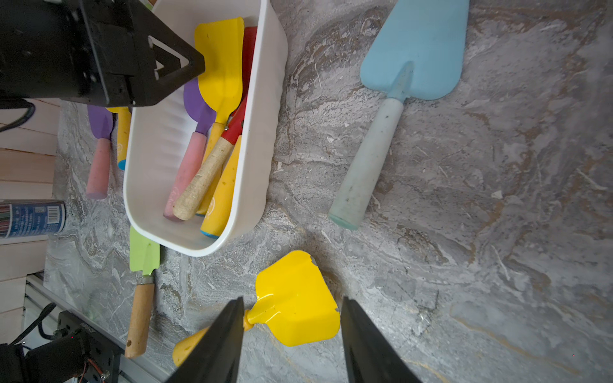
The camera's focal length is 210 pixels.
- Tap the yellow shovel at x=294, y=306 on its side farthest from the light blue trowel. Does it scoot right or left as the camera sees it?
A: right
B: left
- A
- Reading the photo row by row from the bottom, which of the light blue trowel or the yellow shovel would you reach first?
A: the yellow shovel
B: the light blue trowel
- A
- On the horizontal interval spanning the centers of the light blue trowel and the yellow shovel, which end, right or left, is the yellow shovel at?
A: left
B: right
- A
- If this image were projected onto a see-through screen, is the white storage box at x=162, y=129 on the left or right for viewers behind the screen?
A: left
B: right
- B
